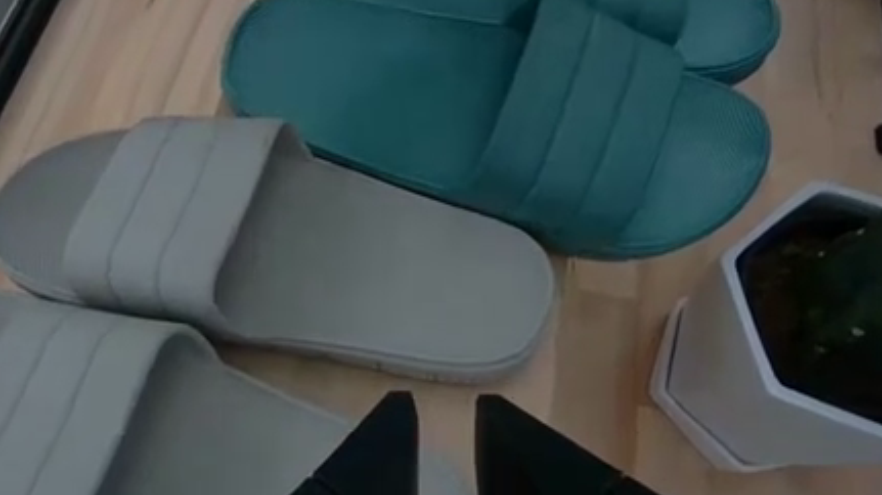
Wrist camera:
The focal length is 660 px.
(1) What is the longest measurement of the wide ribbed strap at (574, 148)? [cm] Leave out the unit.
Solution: 10.6
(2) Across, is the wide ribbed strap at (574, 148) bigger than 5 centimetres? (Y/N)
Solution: Y
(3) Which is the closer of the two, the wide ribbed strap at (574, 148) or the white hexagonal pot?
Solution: wide ribbed strap
